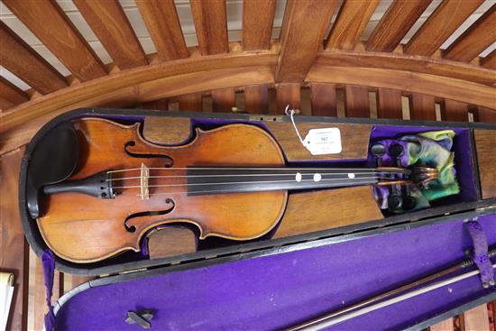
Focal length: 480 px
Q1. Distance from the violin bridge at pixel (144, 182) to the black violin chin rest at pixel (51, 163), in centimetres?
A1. 13.2cm.

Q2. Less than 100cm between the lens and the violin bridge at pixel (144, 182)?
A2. Yes.

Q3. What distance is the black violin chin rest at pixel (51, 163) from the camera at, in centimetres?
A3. 66.8cm.

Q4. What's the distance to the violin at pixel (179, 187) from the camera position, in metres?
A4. 0.689m.

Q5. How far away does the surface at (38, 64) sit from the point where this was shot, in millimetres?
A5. 672mm.

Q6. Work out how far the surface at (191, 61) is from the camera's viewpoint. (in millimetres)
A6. 747mm.

